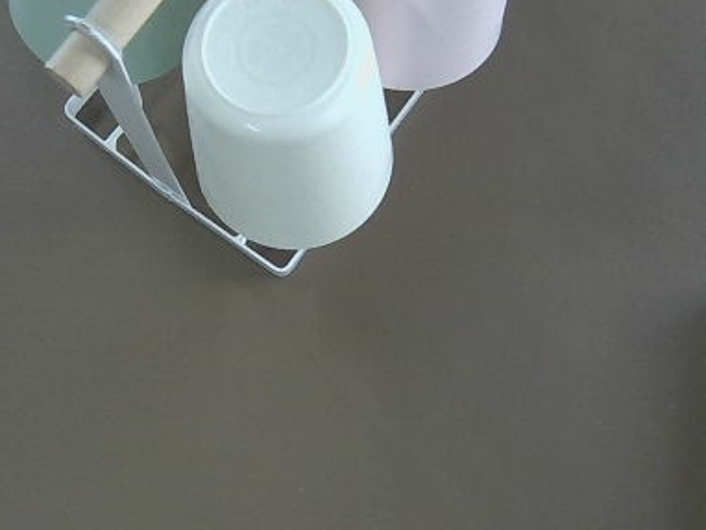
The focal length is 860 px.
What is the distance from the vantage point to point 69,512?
379 millimetres

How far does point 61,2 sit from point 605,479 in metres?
0.304

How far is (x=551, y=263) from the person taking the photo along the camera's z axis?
415 mm

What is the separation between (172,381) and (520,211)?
0.183 m

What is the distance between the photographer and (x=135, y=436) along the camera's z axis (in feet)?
1.271

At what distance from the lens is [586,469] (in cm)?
39.9

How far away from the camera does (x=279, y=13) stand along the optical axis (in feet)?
0.837

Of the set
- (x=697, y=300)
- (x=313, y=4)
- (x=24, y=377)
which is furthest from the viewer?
(x=697, y=300)

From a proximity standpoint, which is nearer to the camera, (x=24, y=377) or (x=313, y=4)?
(x=313, y=4)

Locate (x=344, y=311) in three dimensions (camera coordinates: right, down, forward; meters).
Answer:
(-0.004, 0.022, 0.405)

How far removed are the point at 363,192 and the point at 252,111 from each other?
6.5 centimetres

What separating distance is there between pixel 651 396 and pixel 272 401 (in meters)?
0.174

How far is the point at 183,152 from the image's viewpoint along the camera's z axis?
16.27 inches

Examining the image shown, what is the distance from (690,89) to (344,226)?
218 mm

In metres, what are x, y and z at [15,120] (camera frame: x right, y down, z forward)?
(-0.165, -0.071, 0.410)

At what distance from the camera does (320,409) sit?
0.396m

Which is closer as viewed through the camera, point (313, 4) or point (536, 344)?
point (313, 4)

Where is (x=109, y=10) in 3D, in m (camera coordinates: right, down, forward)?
(-0.068, -0.071, 0.236)

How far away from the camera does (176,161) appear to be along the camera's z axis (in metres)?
0.411

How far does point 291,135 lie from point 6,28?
0.239m

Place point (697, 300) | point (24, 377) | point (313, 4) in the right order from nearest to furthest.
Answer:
point (313, 4) < point (24, 377) < point (697, 300)

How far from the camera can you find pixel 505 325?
1.340ft
